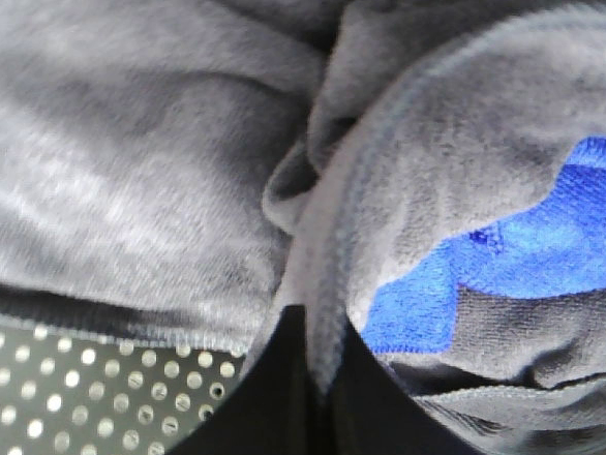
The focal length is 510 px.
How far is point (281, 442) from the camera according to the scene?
2.66 inches

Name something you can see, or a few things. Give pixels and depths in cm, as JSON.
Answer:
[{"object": "perforated grey basket", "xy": [66, 397], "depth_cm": 19.3}, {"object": "dark grey terry towel", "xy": [139, 169], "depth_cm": 14.1}, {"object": "blue cloth", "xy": [541, 242], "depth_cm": 15.1}]

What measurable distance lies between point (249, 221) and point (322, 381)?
74mm

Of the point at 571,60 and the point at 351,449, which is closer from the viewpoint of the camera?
the point at 351,449

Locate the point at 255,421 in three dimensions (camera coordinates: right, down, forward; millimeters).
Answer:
(-7, 27, 73)

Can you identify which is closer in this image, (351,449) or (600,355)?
(351,449)

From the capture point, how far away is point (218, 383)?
0.21m

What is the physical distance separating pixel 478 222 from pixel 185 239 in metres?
0.09

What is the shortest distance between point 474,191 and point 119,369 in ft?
0.50

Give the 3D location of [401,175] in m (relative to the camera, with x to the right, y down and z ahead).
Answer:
(0.023, -0.012, 0.120)

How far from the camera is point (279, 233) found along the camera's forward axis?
157mm

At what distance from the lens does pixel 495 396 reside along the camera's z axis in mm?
191

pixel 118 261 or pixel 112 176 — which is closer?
pixel 112 176

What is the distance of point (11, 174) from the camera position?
0.467 feet

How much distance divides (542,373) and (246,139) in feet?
0.43

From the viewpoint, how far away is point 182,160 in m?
0.14

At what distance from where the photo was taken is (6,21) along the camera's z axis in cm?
11.3

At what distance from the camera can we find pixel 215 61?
12.1 centimetres
